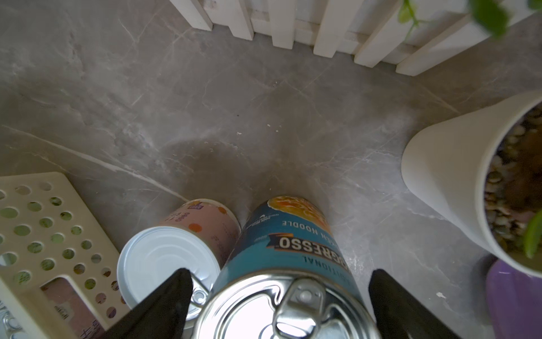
Question: whats the distance gripper tips -> the blue can at (286, 240)
A rough figure will do. Reply in plain English.
Answer: 2 cm, roughly.

